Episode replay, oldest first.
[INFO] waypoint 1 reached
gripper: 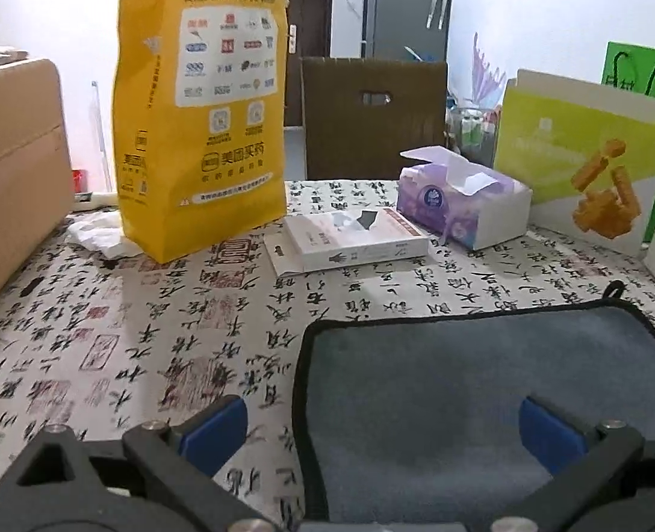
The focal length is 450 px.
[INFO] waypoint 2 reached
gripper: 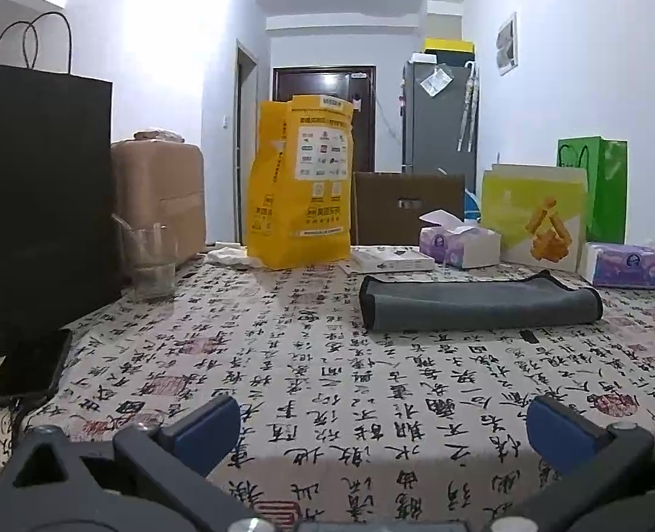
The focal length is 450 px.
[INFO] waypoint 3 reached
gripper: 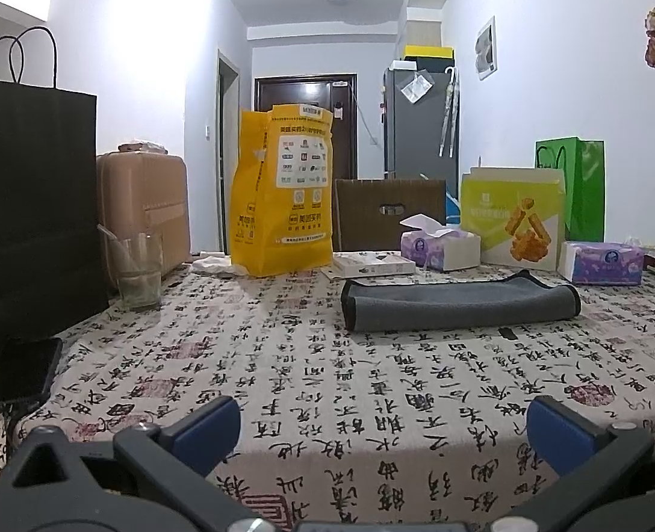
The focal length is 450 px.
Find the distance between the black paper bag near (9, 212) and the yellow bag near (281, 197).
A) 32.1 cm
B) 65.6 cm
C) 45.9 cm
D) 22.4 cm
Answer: C
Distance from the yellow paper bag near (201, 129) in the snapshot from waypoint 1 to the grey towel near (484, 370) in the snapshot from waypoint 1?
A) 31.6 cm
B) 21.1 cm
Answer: A
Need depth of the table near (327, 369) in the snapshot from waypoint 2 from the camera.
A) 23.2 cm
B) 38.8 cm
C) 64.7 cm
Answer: B
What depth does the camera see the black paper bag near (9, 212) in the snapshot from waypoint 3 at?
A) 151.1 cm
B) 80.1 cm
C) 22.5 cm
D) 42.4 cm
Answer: D
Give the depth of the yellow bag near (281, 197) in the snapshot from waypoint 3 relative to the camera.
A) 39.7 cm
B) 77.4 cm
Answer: B
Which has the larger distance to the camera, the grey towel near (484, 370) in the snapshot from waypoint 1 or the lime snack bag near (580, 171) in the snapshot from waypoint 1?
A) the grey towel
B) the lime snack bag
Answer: B
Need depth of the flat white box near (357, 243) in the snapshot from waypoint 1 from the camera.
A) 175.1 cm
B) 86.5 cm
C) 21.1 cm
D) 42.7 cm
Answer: D
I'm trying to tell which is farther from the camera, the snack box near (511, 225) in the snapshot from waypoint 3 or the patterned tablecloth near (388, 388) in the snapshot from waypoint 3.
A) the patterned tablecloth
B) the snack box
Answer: B
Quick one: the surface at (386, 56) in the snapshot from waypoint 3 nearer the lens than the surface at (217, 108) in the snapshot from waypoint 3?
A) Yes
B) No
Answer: B
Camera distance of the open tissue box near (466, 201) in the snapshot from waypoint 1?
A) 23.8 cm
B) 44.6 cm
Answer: B
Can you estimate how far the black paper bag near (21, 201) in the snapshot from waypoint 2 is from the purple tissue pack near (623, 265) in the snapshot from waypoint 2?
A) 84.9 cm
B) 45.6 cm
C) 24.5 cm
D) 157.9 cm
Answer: A
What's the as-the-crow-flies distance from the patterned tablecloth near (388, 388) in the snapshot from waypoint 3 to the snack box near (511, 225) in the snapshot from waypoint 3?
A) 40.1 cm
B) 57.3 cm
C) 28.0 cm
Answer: B
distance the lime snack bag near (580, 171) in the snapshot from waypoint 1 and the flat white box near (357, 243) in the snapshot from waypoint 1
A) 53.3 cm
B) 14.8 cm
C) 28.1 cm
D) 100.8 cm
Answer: C
